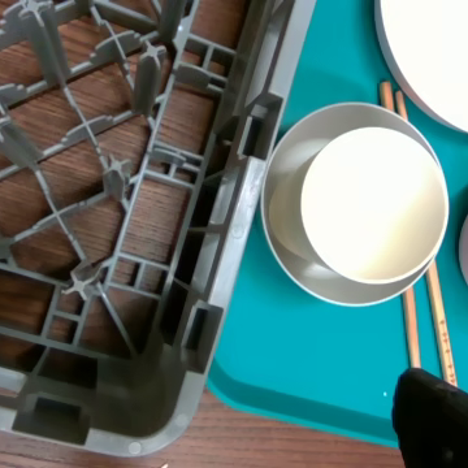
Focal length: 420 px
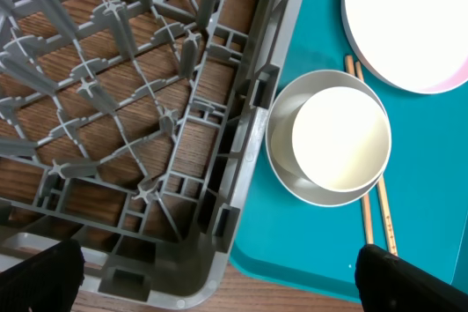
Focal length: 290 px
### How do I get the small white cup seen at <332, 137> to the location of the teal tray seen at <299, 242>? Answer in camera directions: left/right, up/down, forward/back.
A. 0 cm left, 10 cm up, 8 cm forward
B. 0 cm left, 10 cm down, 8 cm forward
B

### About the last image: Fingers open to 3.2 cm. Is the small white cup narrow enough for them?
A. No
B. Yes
A

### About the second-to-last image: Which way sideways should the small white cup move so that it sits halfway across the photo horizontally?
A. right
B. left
B

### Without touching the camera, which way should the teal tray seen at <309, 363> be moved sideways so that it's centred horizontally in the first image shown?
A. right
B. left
B

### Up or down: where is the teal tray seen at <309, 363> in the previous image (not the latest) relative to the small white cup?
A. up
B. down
B

